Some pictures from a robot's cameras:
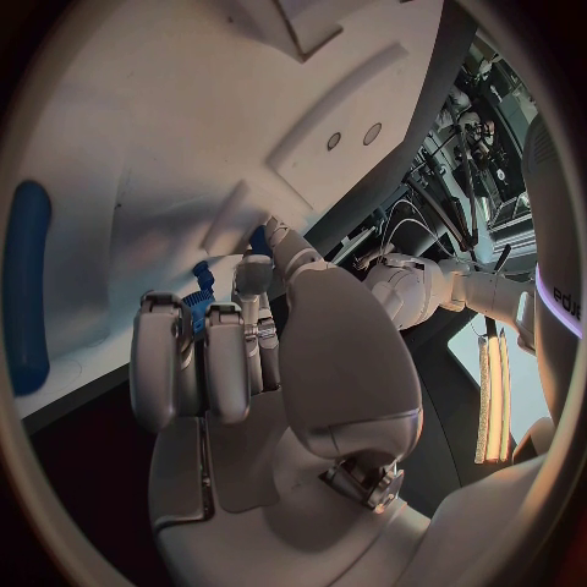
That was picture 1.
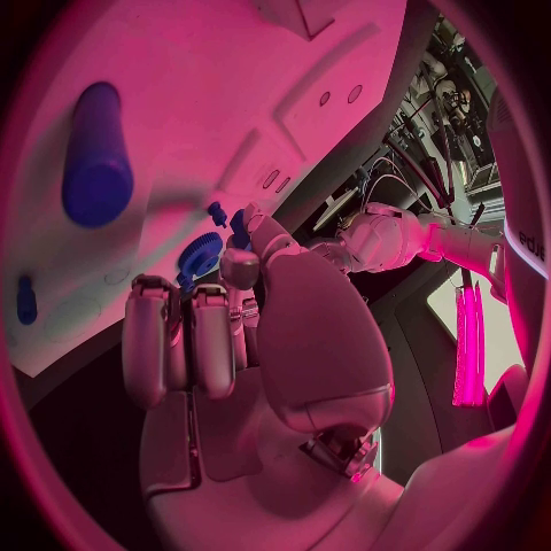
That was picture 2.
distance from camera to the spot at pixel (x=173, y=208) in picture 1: 2.6 in
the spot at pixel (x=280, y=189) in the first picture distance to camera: 4.5 in
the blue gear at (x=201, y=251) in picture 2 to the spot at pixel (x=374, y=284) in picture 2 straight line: 123.4 in
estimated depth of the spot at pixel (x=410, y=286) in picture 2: 81.5 in
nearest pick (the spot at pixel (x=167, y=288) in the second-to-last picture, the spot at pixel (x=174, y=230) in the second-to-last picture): The spot at pixel (x=174, y=230) in the second-to-last picture
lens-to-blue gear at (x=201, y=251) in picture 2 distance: 6.4 in
